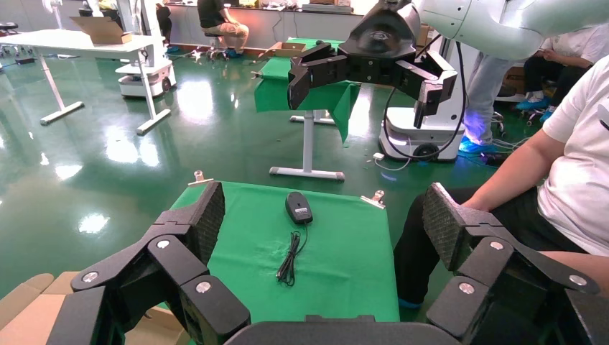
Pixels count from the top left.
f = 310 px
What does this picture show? A black gripper reaches over a green-covered table holding a black corded mouse, in a room with a shiny green floor, robot arms and seated people.
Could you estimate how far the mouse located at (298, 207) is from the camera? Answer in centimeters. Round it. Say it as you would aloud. Seventy-seven centimetres.
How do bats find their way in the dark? Most bats make high-pitched calls and listen for the echoes.
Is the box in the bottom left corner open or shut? Open
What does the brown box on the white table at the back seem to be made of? Cardboard
